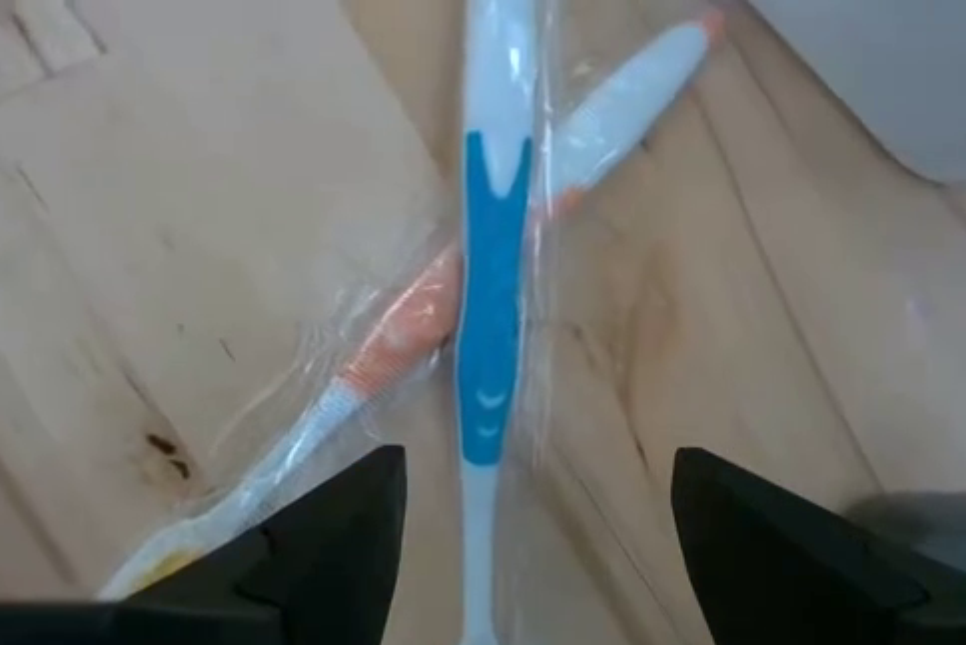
Prompt: From the fingertips, how far forward (along the gripper axis) is the blue-and-white toothbrush near 499,80? I need it in cm.
Response: ~3.6 cm.

Prompt: Compute the x-y correction (tool frame, no approach) needed to point the gripper at the blue-and-white toothbrush near 499,80. I need it in cm.
Response: Left by 0.6 cm and up by 6.2 cm.

